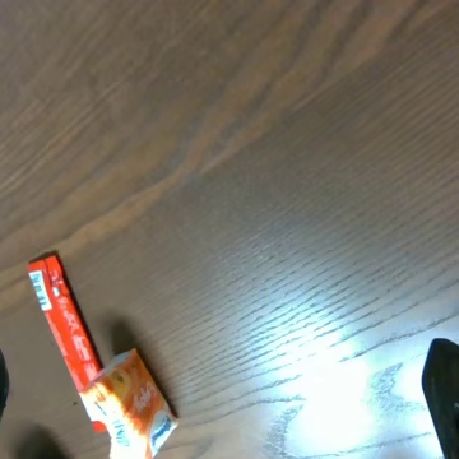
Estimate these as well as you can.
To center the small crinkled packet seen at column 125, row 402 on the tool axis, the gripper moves 2 in left and 7 in down.
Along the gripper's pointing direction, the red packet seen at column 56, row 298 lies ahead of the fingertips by 8 in.
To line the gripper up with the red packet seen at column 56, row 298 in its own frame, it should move 5 in left and 5 in down.
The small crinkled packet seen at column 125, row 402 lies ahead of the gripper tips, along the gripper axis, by 6 in.
